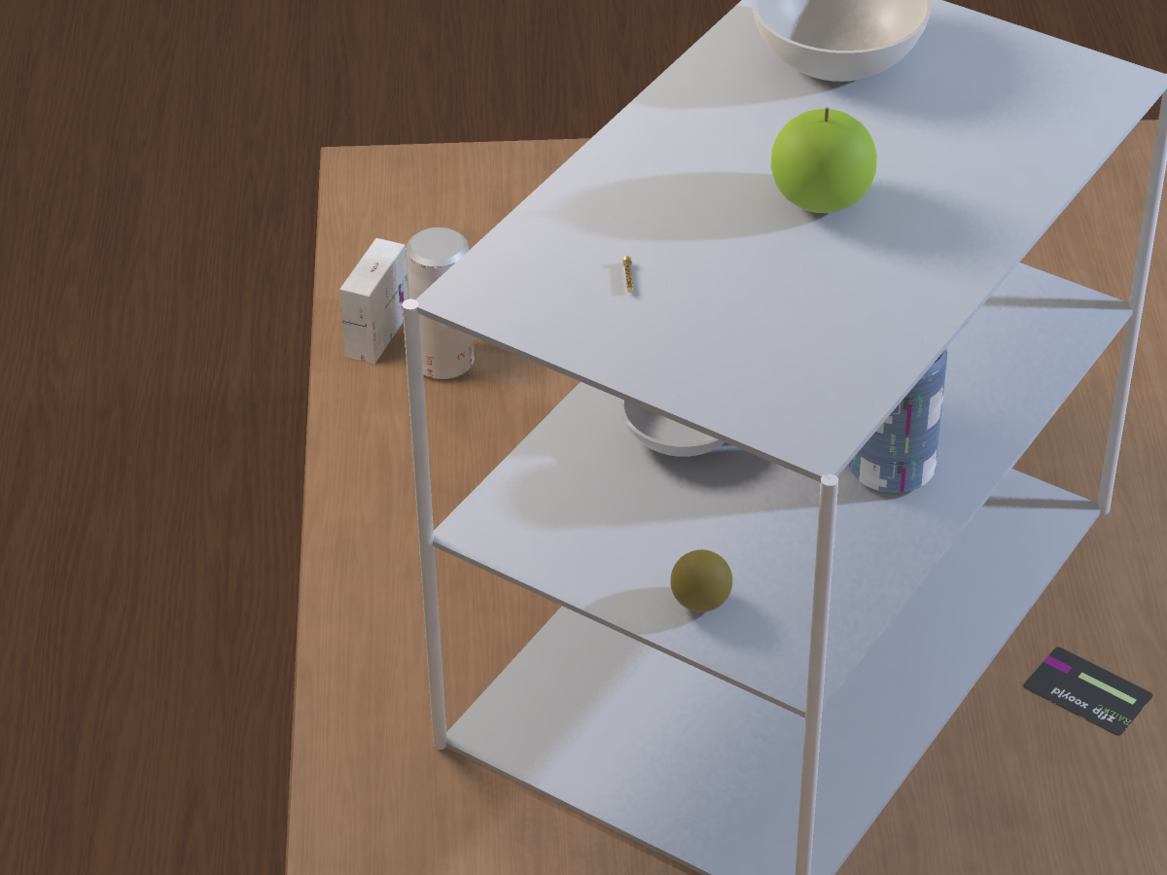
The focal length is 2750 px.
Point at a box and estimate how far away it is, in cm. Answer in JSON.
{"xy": [374, 300], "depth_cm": 238.8}
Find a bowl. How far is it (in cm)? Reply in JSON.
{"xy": [841, 34], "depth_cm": 202.5}
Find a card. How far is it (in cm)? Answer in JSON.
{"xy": [1088, 690], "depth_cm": 212.8}
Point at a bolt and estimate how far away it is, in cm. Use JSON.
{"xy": [628, 275], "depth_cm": 181.6}
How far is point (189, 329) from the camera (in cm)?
358.6
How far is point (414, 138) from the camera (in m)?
3.894
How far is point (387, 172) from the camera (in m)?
2.635
